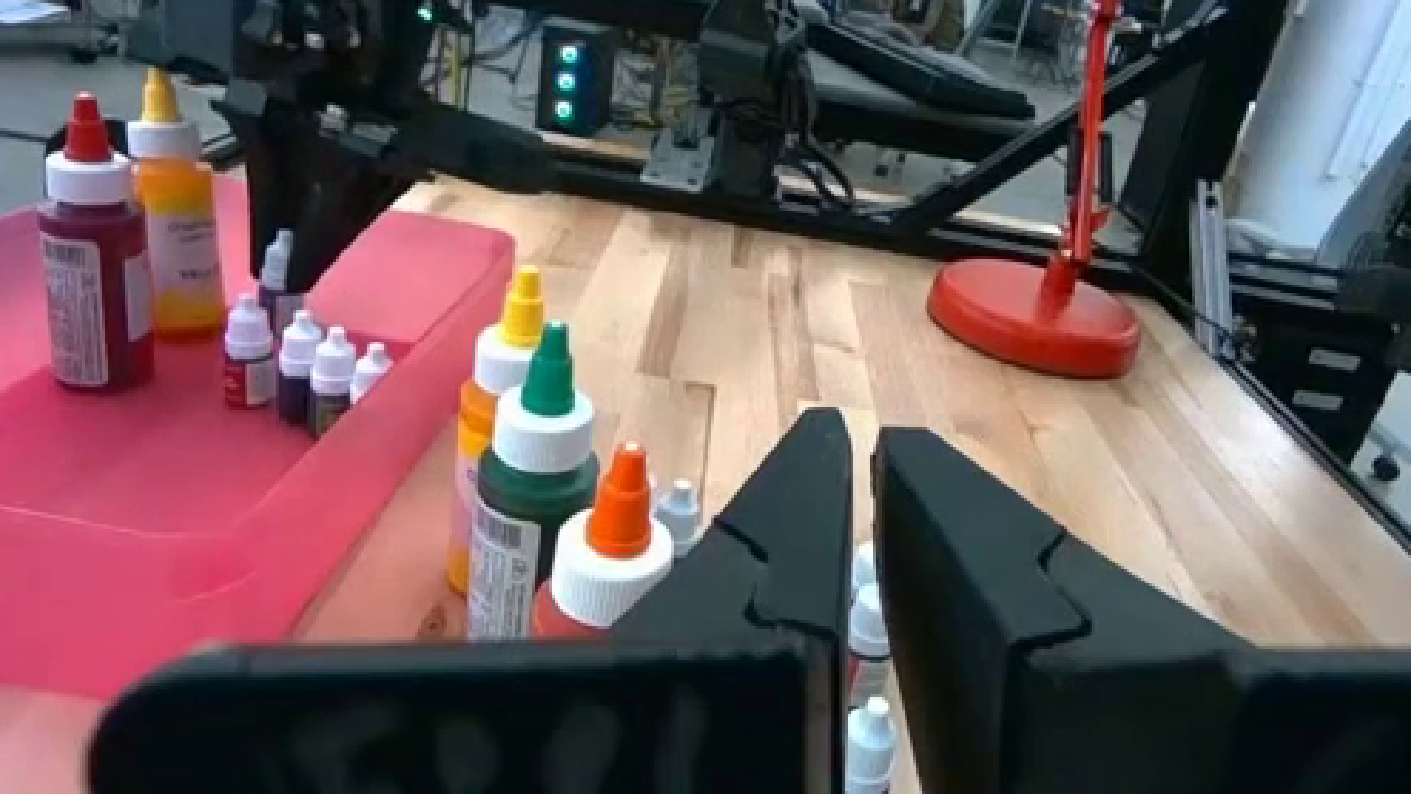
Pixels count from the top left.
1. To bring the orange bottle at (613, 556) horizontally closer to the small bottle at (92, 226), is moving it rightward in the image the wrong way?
yes
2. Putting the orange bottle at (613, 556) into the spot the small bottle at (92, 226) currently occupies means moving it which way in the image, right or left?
left
